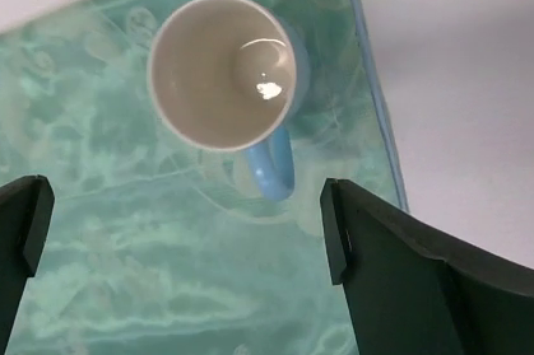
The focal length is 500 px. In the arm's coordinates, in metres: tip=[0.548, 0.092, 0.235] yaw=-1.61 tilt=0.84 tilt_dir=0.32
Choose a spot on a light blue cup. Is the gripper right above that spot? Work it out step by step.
Light blue cup: at (227, 70)
Spot straight below the gripper: (289, 135)
Error right in the picture ≈ -0.056 m
Error up in the picture ≈ 0.037 m
Picture right, in the arm's axes = (cos(yaw), sin(yaw)) = (cos(-1.61), sin(-1.61)) = (-0.039, -0.999)
Picture up, in the arm's axes = (-sin(yaw), cos(yaw)) = (0.999, -0.039)
Move = error right · picture right + error up · picture up = -0.056 · (-0.039, -0.999) + 0.037 · (0.999, -0.039) = (0.039, 0.055) m
Target = tip + move = (0.548, 0.092) + (0.039, 0.055) = (0.587, 0.147) m
Distance to move = √(0.039² + 0.055²) = 0.067 m
Lined up (within 0.02 m)? 0.067 ≥ 0.02, so no
